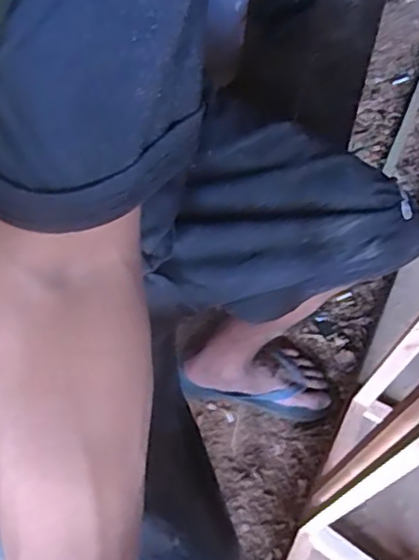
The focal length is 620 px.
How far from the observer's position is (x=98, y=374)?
0.909 ft

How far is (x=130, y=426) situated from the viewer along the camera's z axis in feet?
0.95

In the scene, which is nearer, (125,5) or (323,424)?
(125,5)

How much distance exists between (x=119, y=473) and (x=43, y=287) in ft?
0.30

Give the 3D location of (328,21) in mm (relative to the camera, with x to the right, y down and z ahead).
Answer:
(193, -420, 992)

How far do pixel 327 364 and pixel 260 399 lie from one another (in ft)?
0.47

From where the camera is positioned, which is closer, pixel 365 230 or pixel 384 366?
pixel 365 230

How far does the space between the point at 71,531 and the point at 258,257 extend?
0.33 m

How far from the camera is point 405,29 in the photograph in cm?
155.9

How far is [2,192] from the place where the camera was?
257 mm

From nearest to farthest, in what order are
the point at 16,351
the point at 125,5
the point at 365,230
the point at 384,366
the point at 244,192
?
the point at 125,5 → the point at 16,351 → the point at 244,192 → the point at 365,230 → the point at 384,366

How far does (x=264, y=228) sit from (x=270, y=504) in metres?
0.55

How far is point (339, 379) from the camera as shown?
1.05m

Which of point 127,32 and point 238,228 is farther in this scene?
point 238,228

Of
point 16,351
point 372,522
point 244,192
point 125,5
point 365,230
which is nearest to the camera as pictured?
point 125,5

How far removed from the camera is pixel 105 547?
28.3 cm

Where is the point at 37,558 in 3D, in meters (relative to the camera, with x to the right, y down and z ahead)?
(-0.075, 0.120, 0.278)

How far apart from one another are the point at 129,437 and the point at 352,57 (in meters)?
0.79

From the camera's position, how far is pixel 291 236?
0.57 meters

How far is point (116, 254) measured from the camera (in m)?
0.28

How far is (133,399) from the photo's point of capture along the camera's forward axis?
0.29 m

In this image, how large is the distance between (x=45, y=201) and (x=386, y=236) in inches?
18.03

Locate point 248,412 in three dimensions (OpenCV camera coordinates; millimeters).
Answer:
(63, 212, 1025)
